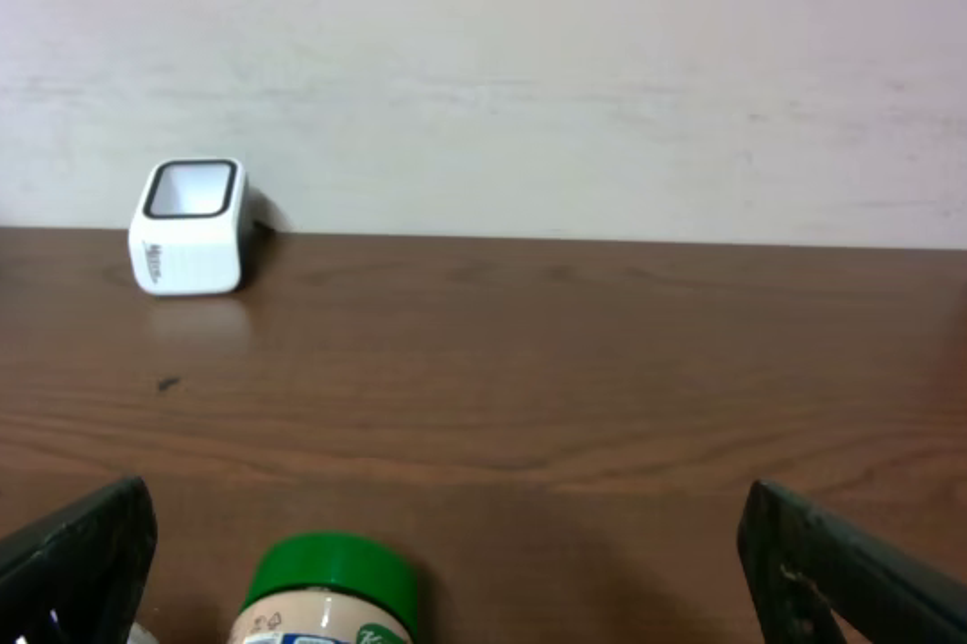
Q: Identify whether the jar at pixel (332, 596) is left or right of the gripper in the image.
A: left
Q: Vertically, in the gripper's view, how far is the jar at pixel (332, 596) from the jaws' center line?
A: down by 93 millimeters
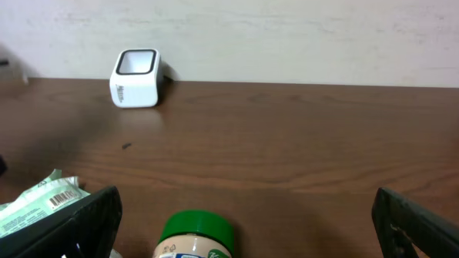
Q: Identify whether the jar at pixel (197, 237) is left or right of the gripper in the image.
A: left
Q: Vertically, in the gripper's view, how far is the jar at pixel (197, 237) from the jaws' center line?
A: down by 93 millimeters
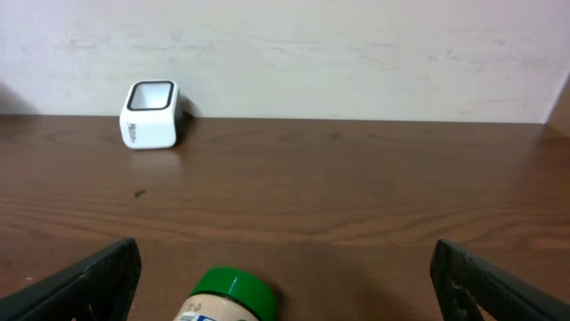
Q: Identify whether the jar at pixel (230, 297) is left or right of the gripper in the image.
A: left
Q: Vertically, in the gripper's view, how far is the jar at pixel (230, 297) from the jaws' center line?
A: down by 94 millimeters
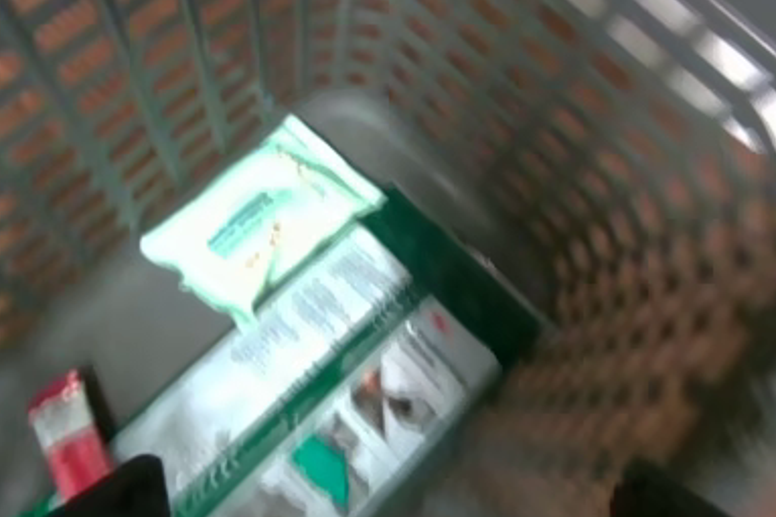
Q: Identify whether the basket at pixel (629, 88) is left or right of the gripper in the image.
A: right
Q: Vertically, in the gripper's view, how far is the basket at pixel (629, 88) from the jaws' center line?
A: up by 9 millimeters
